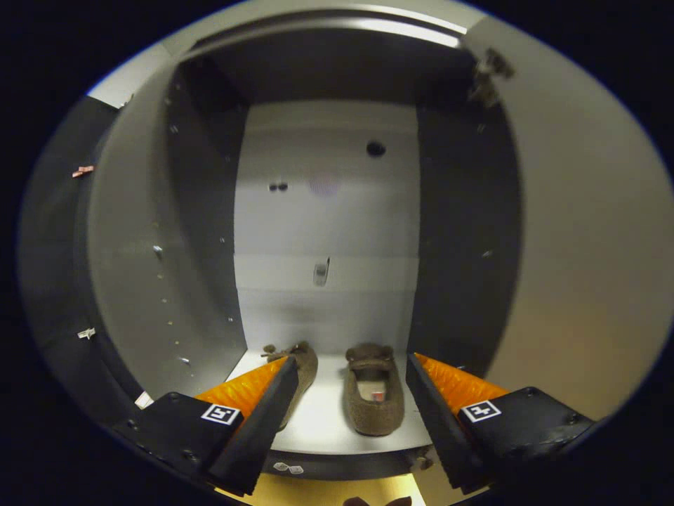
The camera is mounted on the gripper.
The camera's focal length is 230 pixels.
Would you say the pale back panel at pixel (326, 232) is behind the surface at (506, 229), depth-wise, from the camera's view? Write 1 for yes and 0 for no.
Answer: 1
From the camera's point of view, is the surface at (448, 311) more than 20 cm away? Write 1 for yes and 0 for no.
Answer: 1
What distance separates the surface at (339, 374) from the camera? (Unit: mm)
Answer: about 321 mm
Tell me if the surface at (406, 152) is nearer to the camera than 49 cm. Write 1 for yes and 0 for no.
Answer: 1
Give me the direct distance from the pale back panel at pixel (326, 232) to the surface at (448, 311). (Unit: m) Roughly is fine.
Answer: about 0.24 m
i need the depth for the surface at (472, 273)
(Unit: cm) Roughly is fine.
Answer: about 23 cm
